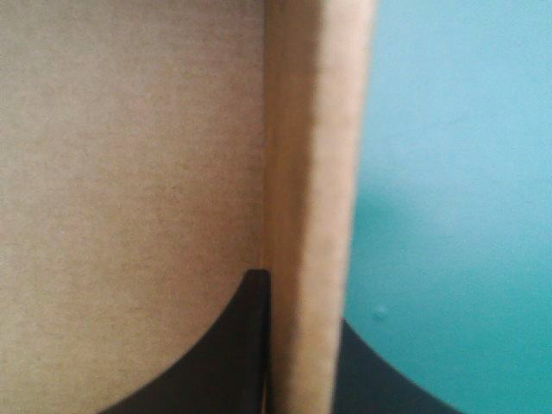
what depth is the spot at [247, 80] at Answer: About 136 mm.
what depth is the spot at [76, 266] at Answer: About 148 mm.
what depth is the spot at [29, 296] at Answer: About 150 mm.
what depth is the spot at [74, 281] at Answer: About 149 mm.
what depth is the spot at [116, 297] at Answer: About 150 mm.
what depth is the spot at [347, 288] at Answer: About 153 mm.
